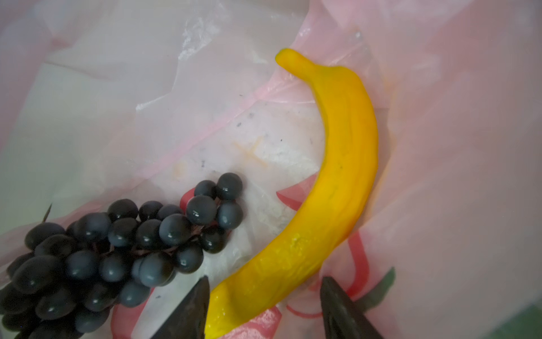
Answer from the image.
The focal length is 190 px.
Query: how far is the yellow banana seen at <337, 176> off the gripper line vertically in the hand cam
[metres] Count down as positive.
Result: -0.044
Query: What's the lateral misalignment of the yellow banana seen at <337, 176> relative to the jaws (metres)? Positive means right.
Result: 0.039
Query: What's the approach-axis offset to the yellow banana seen at <337, 176> from the fingertips (metres)?
Result: 0.027
